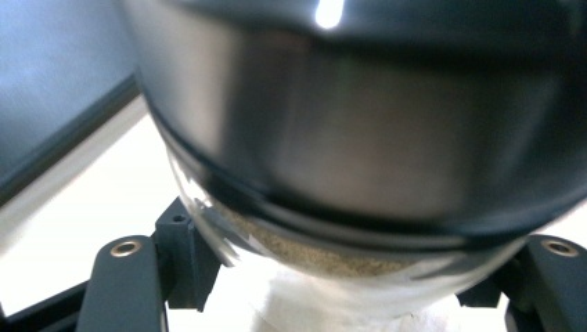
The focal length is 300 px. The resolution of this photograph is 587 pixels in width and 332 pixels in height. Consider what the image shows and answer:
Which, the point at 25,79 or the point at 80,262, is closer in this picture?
the point at 80,262

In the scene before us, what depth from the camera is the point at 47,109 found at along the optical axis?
7.05 inches

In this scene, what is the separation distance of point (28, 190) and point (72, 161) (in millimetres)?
24

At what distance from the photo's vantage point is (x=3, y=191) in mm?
148

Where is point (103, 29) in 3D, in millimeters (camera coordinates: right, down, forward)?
(-144, -103, 225)

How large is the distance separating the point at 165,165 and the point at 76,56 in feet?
0.380

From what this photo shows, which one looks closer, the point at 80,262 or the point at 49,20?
the point at 80,262

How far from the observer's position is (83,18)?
230mm

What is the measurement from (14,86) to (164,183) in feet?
0.409

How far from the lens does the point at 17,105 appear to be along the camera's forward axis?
0.590 feet

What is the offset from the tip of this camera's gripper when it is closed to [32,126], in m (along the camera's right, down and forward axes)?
(-0.160, -0.030, 0.058)

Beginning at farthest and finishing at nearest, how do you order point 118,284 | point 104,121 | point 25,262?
point 104,121
point 25,262
point 118,284

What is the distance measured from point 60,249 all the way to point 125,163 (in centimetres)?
5.2

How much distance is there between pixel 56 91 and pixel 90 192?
0.260 feet

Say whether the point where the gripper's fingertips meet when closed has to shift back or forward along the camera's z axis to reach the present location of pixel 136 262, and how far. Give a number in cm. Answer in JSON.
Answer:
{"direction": "back", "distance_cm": 5.1}

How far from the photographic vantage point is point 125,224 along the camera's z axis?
152mm

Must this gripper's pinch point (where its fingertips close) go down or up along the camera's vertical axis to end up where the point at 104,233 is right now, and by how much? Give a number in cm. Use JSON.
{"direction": "down", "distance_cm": 2.6}

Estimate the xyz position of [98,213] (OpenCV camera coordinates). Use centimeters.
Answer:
(-10.1, 2.5, 15.4)

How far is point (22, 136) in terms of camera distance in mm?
167

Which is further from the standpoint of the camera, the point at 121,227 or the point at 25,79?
the point at 25,79

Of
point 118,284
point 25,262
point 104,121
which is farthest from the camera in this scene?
point 104,121

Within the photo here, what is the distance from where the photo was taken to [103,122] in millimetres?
181

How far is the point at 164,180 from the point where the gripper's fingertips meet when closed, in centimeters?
9.6

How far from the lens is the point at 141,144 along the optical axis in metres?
0.177

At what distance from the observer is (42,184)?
0.159m

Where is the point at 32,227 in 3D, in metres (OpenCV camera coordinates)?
(-0.130, 0.031, 0.148)

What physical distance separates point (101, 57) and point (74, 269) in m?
0.145
